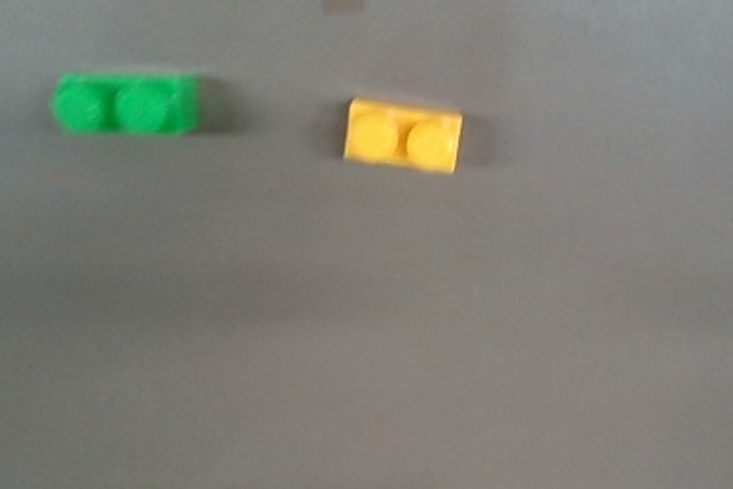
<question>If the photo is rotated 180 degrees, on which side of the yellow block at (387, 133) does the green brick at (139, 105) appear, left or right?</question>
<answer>right</answer>
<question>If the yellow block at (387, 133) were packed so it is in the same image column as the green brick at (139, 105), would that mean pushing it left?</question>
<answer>yes</answer>
